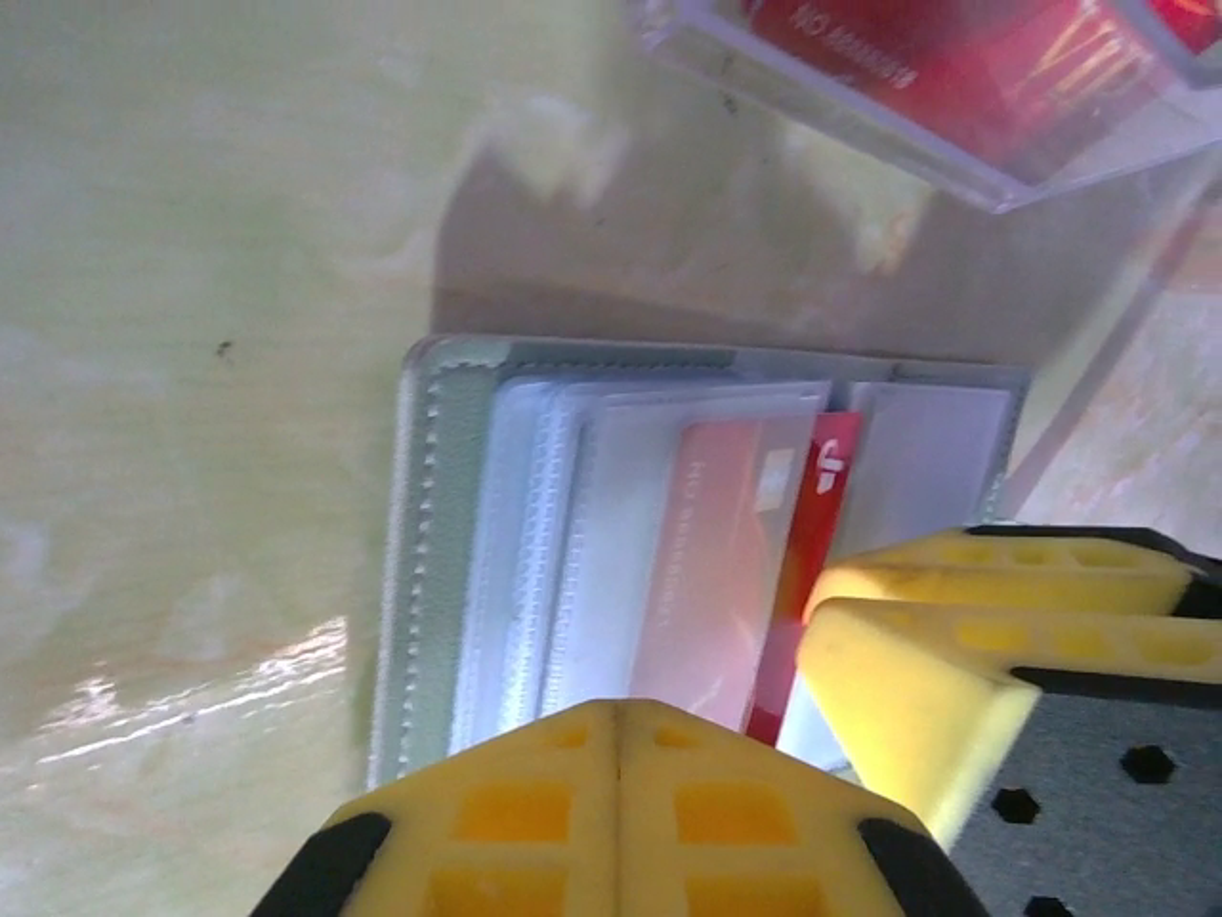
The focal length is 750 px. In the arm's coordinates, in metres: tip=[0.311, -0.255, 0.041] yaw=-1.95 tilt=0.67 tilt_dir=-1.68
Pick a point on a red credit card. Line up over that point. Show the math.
Red credit card: pixel (833, 444)
Where the gripper would land: (553, 636)
Gap right in the picture ≈ 0.061 m
Gap up in the picture ≈ 0.016 m
Picture right, in the arm's axes = (cos(yaw), sin(yaw)) = (cos(-1.95), sin(-1.95)) = (-0.370, -0.929)
Picture up, in the arm's axes = (-sin(yaw), cos(yaw)) = (0.929, -0.370)
Move = gap right · picture right + gap up · picture up = 0.061 · (-0.370, -0.929) + 0.016 · (0.929, -0.370) = (-0.008, -0.063) m
Goal = tip + move = (0.311, -0.255) + (-0.008, -0.063) = (0.303, -0.318) m
Distance to move = √((-0.008)² + (-0.063)²) = 0.064 m
Lined up to begin with (within 0.02 m)? 0.064 ≥ 0.02, so no
